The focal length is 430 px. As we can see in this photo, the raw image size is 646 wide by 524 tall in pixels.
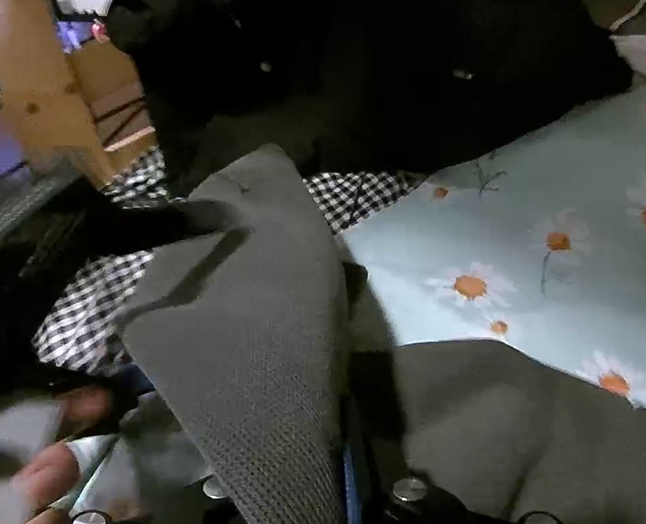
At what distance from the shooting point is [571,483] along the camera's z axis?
0.137m

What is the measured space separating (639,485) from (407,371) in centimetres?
12.2

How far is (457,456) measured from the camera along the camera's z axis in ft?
0.513

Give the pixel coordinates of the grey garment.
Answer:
(262, 342)

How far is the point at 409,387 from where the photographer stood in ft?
0.592

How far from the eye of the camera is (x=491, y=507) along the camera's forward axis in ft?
0.450

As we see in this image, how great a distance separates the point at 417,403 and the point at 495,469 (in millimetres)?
46

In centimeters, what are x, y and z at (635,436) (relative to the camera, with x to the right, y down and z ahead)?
(14.3, 7.4, 14.3)

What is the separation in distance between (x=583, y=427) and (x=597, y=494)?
0.033 meters

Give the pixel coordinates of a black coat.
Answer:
(386, 52)

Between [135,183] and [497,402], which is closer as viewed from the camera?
[497,402]

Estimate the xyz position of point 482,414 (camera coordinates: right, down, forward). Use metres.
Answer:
(0.070, 0.065, 0.168)

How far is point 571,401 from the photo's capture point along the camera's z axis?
0.167 metres

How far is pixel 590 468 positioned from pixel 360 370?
0.116 meters

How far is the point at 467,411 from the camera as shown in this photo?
0.170m

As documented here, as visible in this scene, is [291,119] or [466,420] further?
[291,119]

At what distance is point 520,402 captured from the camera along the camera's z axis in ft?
0.552

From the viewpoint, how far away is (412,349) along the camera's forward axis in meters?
0.197
